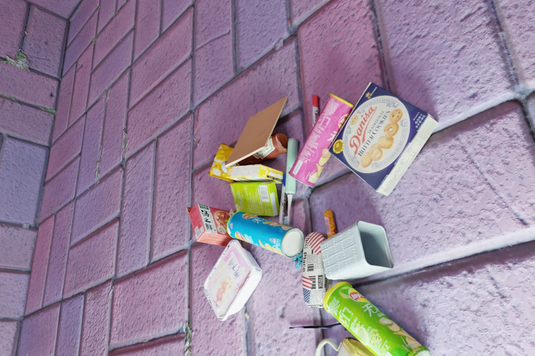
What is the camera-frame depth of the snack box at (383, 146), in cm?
95.1
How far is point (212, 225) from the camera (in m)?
1.22
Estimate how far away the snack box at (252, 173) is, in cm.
118.3
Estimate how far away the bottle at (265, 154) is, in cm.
120.8
